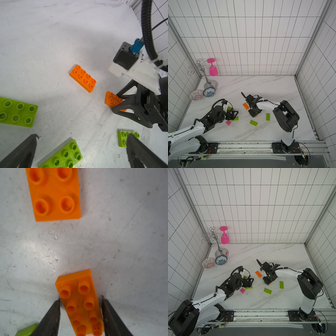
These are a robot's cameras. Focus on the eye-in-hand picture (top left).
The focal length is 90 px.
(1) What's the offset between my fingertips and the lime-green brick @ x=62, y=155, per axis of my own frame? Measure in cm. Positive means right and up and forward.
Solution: (-2.2, -7.1, 2.1)
